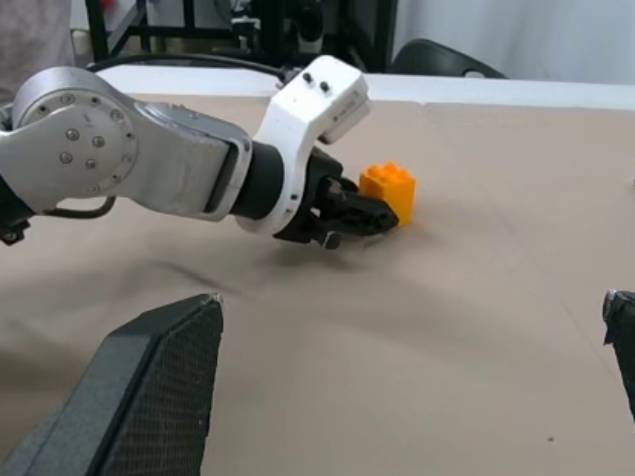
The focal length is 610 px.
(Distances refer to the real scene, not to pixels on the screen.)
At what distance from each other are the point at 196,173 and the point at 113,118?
0.05 m

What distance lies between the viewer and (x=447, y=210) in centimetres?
47.5

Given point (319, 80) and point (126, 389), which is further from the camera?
point (319, 80)

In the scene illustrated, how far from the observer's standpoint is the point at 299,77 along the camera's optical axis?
0.38 m

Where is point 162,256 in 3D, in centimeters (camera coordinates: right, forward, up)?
(-9.9, 39.8, -1.2)

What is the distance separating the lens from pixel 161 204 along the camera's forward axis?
32.6 centimetres

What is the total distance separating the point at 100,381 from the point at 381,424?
23.5cm

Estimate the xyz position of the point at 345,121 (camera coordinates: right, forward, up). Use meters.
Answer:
(0.017, 0.374, 0.072)

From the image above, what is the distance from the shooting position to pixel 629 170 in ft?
1.87

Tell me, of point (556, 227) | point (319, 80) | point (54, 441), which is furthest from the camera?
point (556, 227)

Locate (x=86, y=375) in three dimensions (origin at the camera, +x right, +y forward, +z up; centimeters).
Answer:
(-2.6, 7.1, -1.6)

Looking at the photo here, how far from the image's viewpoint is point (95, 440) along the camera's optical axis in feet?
0.20

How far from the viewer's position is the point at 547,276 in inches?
15.95

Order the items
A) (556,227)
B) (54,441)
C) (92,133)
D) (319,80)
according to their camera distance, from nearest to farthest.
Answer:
1. (54,441)
2. (92,133)
3. (319,80)
4. (556,227)

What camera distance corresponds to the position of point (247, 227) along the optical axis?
376 mm

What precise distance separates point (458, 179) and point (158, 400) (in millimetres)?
478

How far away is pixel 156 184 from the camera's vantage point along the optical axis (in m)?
0.32

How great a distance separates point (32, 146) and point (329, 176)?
0.17 m

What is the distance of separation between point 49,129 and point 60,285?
0.398 feet

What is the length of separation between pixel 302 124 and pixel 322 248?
0.10 metres

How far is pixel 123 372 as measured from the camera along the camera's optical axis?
7.1cm

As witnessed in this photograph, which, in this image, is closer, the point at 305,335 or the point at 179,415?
the point at 179,415

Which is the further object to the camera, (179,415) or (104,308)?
(104,308)
